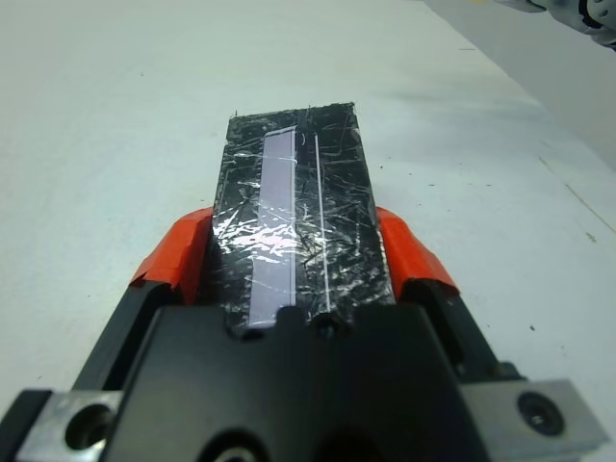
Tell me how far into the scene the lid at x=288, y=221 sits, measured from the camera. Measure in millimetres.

Roughly 107 mm.

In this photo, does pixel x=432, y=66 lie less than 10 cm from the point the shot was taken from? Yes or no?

No.

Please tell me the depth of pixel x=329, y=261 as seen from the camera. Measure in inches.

Somewhere near 3.8 in.

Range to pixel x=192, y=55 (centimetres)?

That's 28.9 cm.

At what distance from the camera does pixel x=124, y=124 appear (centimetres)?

Around 19.9 cm.

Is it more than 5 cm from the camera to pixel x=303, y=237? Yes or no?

Yes.

